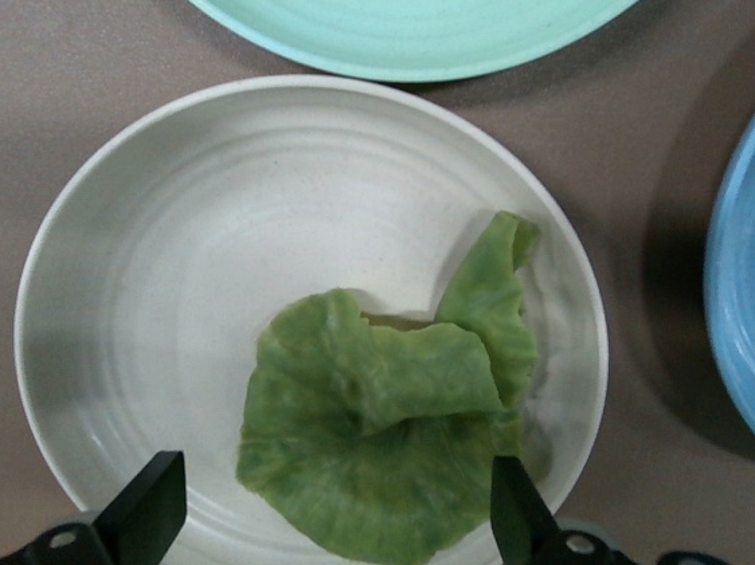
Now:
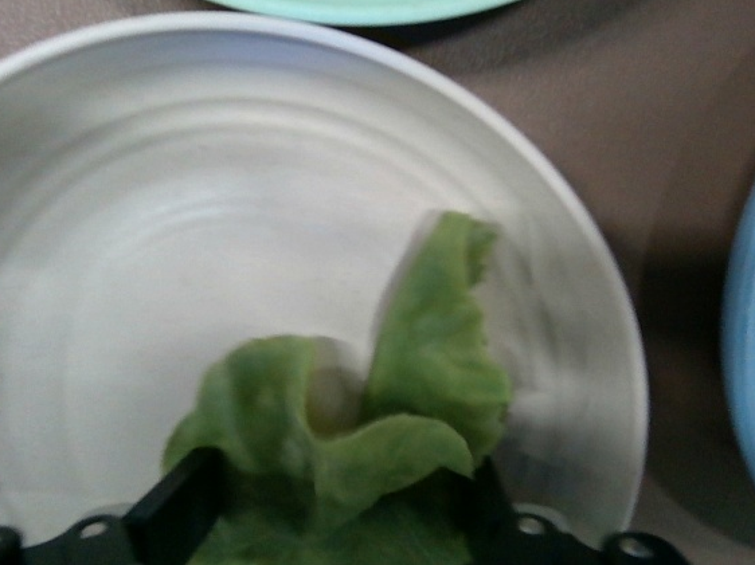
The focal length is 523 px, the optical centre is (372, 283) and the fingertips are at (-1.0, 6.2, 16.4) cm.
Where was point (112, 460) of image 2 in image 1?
[213, 395]
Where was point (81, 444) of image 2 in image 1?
[189, 381]
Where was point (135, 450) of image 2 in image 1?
[228, 388]
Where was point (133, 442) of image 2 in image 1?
[229, 381]
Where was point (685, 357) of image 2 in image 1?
[681, 306]
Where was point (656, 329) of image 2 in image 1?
[656, 284]
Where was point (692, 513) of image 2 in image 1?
[688, 424]
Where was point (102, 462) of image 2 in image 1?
[206, 396]
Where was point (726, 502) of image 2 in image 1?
[715, 417]
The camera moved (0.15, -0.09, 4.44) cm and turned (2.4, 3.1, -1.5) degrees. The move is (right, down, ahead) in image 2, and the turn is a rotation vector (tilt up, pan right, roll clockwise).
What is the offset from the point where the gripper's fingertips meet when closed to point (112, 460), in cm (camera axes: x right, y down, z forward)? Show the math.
Match in image 1: (213, 395)
Lens distortion: small
With the camera's turn undone = (213, 395) rotated by (-2.4, -3.1, 1.5) degrees = (177, 416)
Shift in x = 177 - 112 = 65 px
Pixels from centre = 177 - 372 = -195 px
Depth = (focal length * move right - pixels from centre * move ahead) / shift = (523 * 0.15 - (-195) * 4.44) / 65 = (78.45 - (-865.8)) / 65 = 944.25 / 65 = 14.5 cm
Right of the camera = (x - centre x) * depth / focal length = (112 - 372) * 14.5 / 523 = -7.2 cm
Down from the camera = (y - centre y) * depth / focal length = (460 - 283) * 14.5 / 523 = 4.9 cm
Offset = (right, down, depth) - fingertips = (-7.2, 4.9, 14.5) - (-1.0, 6.2, 16.4) = (-6.2, -1.3, -1.9) cm
Between the fingers? no
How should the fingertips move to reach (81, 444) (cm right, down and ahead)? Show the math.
Match in image 1: (189, 381)
Lens distortion: small
With the camera's turn undone = (189, 381) rotated by (-2.4, -3.1, 1.5) degrees = (152, 401)
Shift in x = 152 - 81 = 71 px
Pixels from centre = 152 - 372 = -220 px
Depth = (focal length * move right - pixels from centre * move ahead) / shift = (523 * 0.15 - (-220) * 4.44) / 71 = (78.45 - (-976.8)) / 71 = 1055.25 / 71 = 14.9 cm
Right of the camera ~ -8.4 cm
Down from the camera ~ 4.7 cm
Offset = (right, down, depth) - fingertips = (-8.4, 4.7, 14.9) - (-1.0, 6.2, 16.4) = (-7.4, -1.5, -1.5) cm
Between the fingers? no
